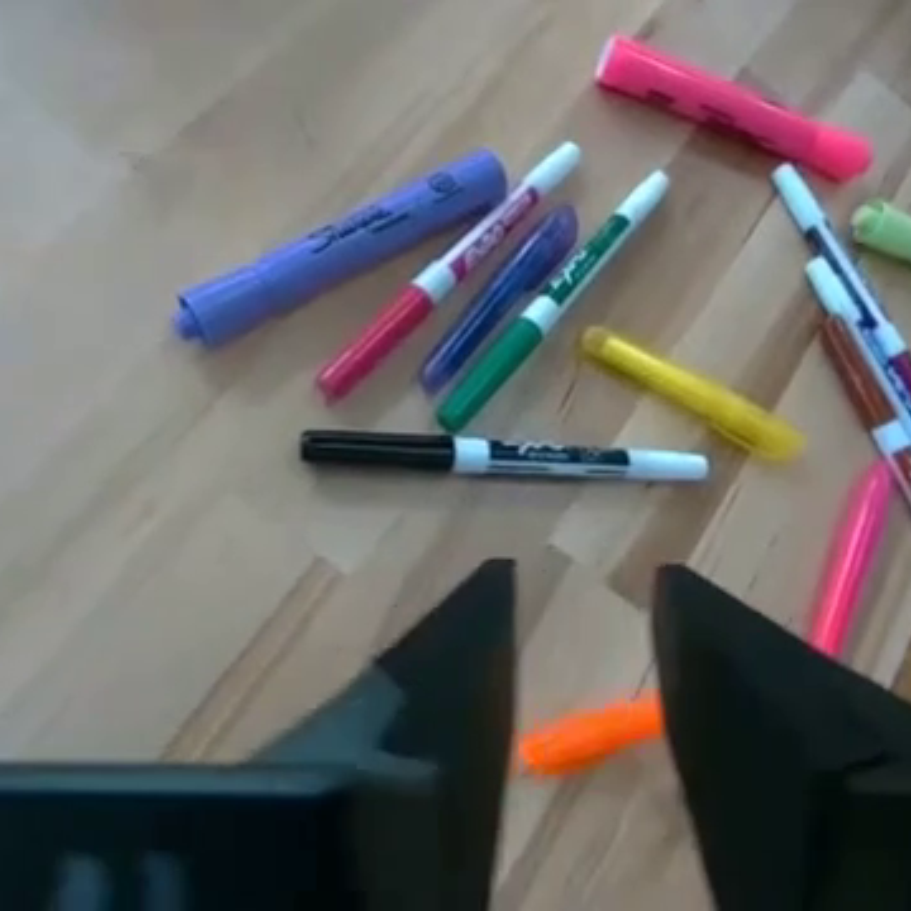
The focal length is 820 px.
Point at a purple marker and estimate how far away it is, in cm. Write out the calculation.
Location: (454, 193)
Opposite edges: (175, 330), (502, 173)
Apparent size = sqrt((502 - 175)**2 + (330 - 173)**2) = 363 px
Physical size ~ 12.1 cm
Distance from the camera = focal length * physical size / apparent size = 820 * 12.1 / 363 = 27.3 cm
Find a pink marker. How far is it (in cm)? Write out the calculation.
Location: (646, 74)
Opposite edges: (600, 56), (868, 164)
Apparent size = sqrt((868 - 600)**2 + (164 - 56)**2) = 289 px
Physical size ~ 12.1 cm
Distance from the camera = focal length * physical size / apparent size = 820 * 12.1 / 289 = 34.3 cm
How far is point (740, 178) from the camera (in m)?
0.34
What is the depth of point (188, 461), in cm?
24.3
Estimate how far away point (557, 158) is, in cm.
30.1
